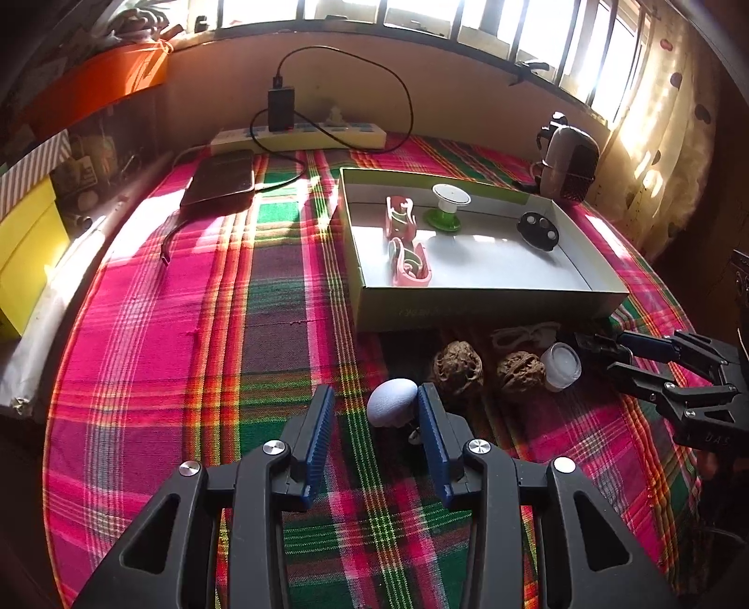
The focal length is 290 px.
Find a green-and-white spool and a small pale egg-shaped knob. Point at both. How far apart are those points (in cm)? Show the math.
Green-and-white spool: pixel (447, 208), depth ≈ 22.5 cm
Small pale egg-shaped knob: pixel (392, 408), depth ≈ 11.5 cm
Difference across the image ≈ 14.1 cm
Depth difference = 22.5 - 11.5 = 11.0 cm
Total distance = √(difference across the image² + depth difference²) = √(14.1² + 11.0²) = 17.9 cm
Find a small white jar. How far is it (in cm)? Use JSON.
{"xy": [562, 366], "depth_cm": 14.3}
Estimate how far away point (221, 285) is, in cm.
17.0
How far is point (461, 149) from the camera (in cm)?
46.5
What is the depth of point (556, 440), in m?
0.130
